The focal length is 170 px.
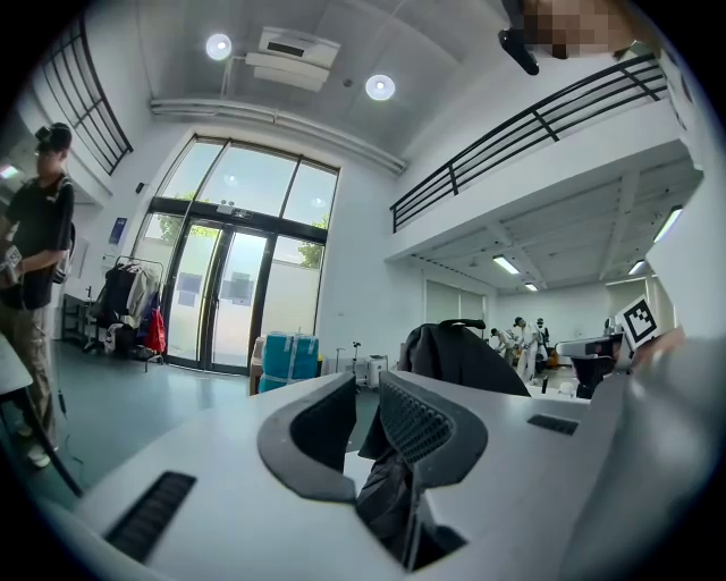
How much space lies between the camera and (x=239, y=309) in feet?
7.478

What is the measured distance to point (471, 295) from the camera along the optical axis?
15.688ft

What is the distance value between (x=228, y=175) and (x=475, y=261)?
4.789 m

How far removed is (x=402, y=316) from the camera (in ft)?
10.785

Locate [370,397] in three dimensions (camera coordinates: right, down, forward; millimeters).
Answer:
(90, 1484, 2069)

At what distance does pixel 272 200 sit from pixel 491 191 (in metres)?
3.303

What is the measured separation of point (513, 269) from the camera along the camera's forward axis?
270.4 cm

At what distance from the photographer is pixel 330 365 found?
246.6 cm

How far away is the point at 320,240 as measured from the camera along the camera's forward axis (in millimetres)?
2956

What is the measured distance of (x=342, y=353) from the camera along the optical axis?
8.790 feet

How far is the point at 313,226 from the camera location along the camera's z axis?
2.922 m

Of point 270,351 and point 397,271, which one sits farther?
point 397,271

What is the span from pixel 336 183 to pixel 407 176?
1585mm

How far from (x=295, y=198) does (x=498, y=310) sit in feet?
22.319

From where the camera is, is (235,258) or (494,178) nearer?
(494,178)

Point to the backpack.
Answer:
(461, 354)

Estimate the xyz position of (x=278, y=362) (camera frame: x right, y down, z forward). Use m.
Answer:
(-0.806, 0.710, 1.446)

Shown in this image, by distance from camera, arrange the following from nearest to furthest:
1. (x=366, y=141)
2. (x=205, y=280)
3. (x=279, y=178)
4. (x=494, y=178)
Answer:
(x=494, y=178)
(x=205, y=280)
(x=279, y=178)
(x=366, y=141)
